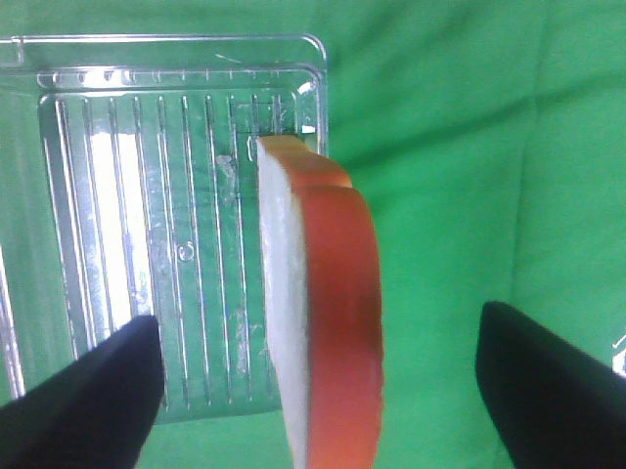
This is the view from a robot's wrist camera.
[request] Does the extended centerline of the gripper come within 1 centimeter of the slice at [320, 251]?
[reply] No.
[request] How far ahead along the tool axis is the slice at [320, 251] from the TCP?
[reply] The slice at [320, 251] is 0.5 centimeters ahead.
